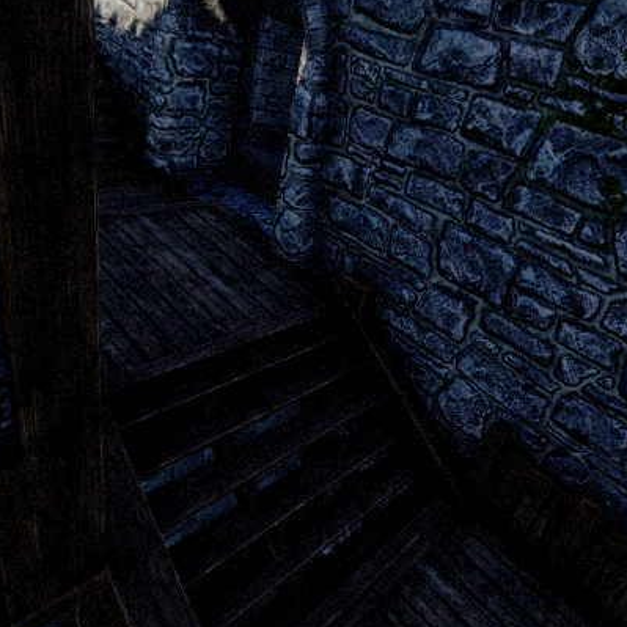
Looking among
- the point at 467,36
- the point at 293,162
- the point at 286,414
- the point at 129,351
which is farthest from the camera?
the point at 286,414

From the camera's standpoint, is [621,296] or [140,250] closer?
[621,296]

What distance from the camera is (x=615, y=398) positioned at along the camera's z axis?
392 centimetres

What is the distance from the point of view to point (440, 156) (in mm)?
4506

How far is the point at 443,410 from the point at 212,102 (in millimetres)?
5983

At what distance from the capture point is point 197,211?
7.37m

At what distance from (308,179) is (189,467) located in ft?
11.9

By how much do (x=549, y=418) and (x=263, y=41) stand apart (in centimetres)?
647

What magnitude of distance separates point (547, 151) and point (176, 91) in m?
5.83

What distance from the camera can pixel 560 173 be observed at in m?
3.74

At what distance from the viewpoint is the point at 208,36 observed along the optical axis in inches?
290

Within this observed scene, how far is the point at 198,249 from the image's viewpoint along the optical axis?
254 inches

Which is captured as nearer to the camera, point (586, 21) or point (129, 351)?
point (586, 21)

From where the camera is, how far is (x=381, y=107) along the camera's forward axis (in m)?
4.86

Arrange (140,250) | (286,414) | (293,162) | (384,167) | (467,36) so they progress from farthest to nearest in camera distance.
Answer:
(286,414), (140,250), (293,162), (384,167), (467,36)

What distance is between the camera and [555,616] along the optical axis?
14.6 ft

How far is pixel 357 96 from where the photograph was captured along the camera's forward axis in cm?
505

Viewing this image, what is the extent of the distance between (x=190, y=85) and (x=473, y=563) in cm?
729

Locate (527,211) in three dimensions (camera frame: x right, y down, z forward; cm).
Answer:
(181, -87, 403)

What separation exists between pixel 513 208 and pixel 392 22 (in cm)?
213

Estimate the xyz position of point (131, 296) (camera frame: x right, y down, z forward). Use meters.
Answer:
(-1.84, -0.21, 5.40)

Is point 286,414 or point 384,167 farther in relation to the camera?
point 286,414

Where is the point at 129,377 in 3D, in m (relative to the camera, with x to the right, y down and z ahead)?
(-1.49, 0.50, 4.38)
